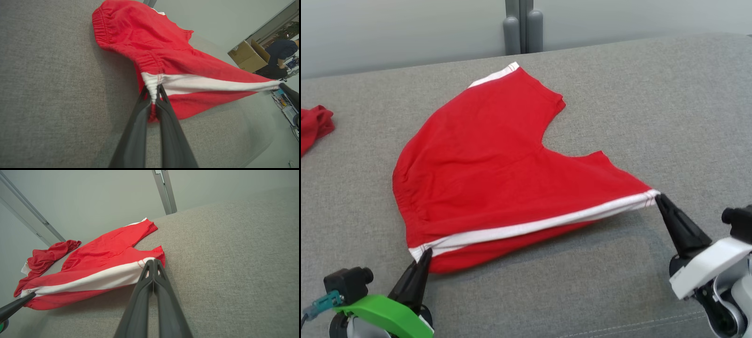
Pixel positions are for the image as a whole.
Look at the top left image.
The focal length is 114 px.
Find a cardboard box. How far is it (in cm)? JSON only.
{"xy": [249, 55], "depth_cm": 91.2}
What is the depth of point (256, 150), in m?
0.236
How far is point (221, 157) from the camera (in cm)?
17.4
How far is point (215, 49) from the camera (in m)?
0.463
